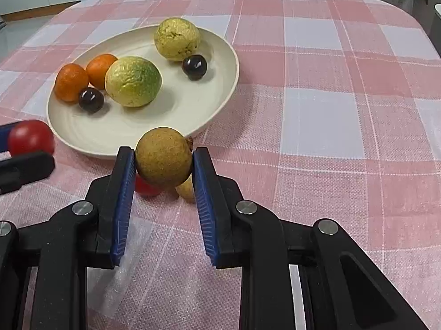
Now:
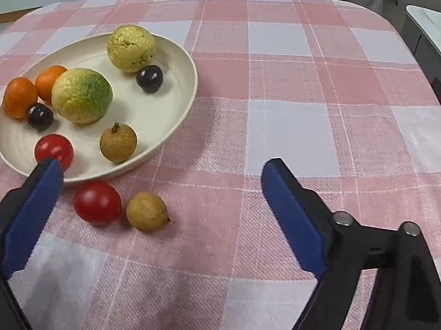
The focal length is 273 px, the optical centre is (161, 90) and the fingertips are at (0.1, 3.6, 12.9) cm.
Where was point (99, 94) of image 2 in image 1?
[151, 79]
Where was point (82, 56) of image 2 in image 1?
[130, 46]
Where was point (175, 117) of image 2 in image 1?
[218, 102]
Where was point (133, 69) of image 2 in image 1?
[178, 58]
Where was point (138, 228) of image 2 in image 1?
[185, 199]
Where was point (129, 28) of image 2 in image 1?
[175, 20]
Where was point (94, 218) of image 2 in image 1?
[143, 191]
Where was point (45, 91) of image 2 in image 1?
[97, 76]
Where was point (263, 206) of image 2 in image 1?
[296, 181]
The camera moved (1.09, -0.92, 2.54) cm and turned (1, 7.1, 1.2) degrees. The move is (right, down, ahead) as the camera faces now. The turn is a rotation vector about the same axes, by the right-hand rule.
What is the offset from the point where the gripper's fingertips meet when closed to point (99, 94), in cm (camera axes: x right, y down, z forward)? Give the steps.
Match in image 1: (151, 79)
Lens distortion: too large to triangulate
Depth ≈ 23.9 cm
Right of the camera ≈ -5.6 cm
Down from the camera ≈ 0.4 cm
Offset = (right, down, depth) − fingertips = (-5.6, 0.4, 23.9) − (0.1, 3.6, 12.9) = (-5.7, -3.2, 11.0) cm
Between the fingers? no
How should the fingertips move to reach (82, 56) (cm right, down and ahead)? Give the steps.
Match in image 1: (130, 46)
Lens distortion: too large to triangulate
Depth ≈ 34.4 cm
Right of the camera ≈ -10.3 cm
Down from the camera ≈ -4.3 cm
Offset = (right, down, depth) − fingertips = (-10.3, -4.3, 34.4) − (0.1, 3.6, 12.9) = (-10.4, -7.9, 21.5) cm
Between the fingers? no
